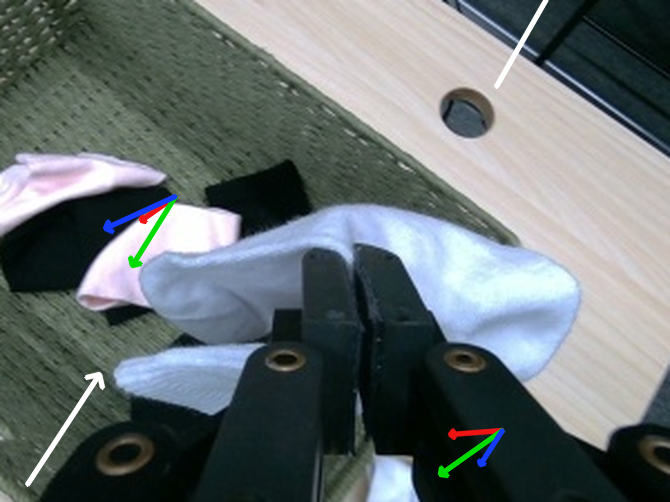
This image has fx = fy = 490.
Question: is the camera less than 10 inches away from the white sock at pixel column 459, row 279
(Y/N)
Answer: Y

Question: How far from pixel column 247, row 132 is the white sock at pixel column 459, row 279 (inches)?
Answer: About 11.1 inches

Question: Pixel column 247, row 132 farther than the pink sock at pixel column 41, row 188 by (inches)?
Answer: About 2.1 inches

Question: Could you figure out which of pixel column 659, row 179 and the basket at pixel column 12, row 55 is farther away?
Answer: Pixel column 659, row 179

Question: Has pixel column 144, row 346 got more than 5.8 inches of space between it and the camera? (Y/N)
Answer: Y

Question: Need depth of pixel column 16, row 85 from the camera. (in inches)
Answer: About 14.7 inches

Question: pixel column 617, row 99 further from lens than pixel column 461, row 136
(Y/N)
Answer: Y

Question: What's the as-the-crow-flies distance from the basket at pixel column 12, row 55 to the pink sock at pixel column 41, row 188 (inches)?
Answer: About 4.7 inches

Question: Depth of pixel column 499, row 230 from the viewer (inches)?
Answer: About 10.8 inches

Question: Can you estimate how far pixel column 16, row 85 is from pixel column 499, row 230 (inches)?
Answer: About 15.0 inches

